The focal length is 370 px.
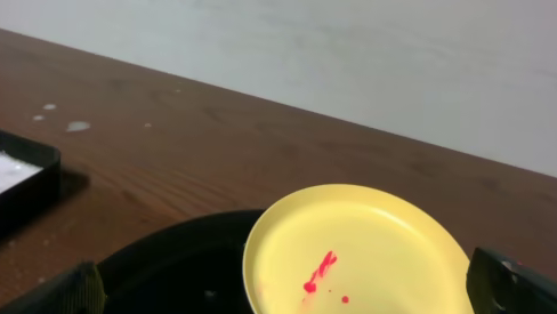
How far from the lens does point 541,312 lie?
0.230 feet

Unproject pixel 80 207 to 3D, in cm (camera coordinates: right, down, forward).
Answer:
(-19.4, 4.9, 36.0)

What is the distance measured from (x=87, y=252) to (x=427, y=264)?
292mm

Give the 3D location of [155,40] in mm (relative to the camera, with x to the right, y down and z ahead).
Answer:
(-227, -216, 676)

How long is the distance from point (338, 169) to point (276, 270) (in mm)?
210

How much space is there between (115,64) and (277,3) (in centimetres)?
35.0

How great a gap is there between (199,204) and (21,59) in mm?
531

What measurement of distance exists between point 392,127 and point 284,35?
224 mm

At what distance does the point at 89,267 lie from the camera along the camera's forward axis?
9.1 centimetres

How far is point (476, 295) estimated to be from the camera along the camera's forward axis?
0.303 feet

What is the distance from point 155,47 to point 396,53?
43.0cm

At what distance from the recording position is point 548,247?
1.332 ft

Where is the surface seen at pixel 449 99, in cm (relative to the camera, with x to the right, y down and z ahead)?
(25.2, -8.4, 54.6)

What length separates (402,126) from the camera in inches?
23.06

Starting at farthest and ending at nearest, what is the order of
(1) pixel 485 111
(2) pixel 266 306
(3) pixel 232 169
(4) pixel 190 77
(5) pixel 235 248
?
(4) pixel 190 77
(1) pixel 485 111
(3) pixel 232 169
(5) pixel 235 248
(2) pixel 266 306

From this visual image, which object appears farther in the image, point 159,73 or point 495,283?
point 159,73

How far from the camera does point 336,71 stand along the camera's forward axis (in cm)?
58.2

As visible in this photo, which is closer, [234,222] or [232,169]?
[234,222]

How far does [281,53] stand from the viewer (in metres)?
0.601

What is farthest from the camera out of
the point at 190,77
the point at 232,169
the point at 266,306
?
the point at 190,77

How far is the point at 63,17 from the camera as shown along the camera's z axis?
28.81 inches

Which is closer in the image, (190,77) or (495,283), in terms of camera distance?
(495,283)

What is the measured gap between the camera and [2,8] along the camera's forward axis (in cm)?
77.9
